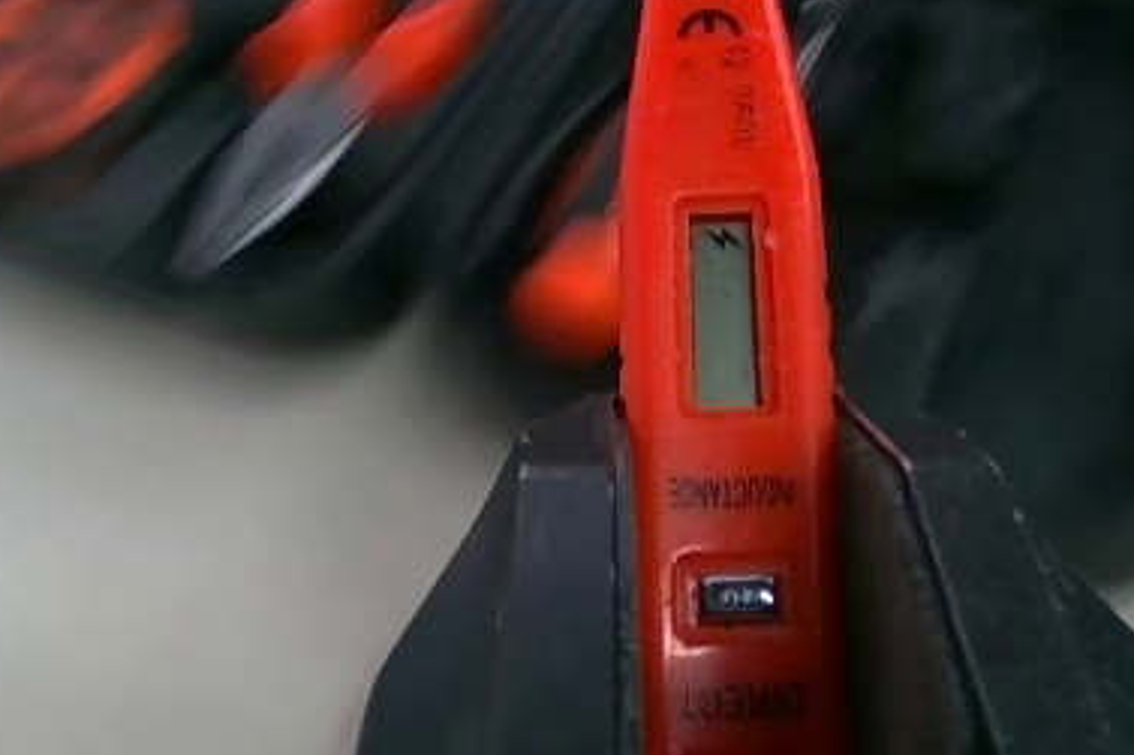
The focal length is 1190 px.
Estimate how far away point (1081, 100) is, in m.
0.243
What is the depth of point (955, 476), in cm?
7.8
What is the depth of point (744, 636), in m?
0.083
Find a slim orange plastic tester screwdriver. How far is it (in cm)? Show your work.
Position in the image: (726, 374)
Edge pixels: (624, 283), (823, 274)
Apparent size = √((823 - 624)² + (283 - 274)²) = 199 px
True size ≈ 1.5 cm
Distance = focal length × true size / apparent size = 1190 × 1.5 / 199 = 9.0 cm
